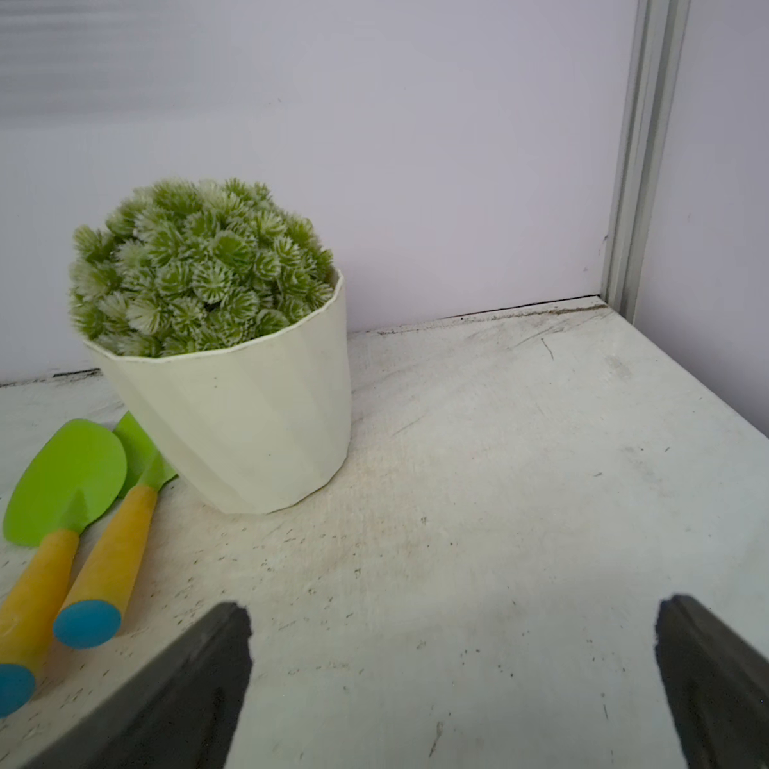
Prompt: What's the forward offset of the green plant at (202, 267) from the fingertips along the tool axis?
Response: 14.9 centimeters ahead.

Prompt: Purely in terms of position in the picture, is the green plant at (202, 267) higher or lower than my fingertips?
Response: In the picture, the green plant at (202, 267) appears higher than the fingertips.

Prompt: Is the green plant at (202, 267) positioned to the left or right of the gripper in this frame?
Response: Easy: left.

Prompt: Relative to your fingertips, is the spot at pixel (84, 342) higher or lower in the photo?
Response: The spot at pixel (84, 342) is higher in the photo.

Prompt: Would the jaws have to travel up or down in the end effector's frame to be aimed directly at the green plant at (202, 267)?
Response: Shift up.

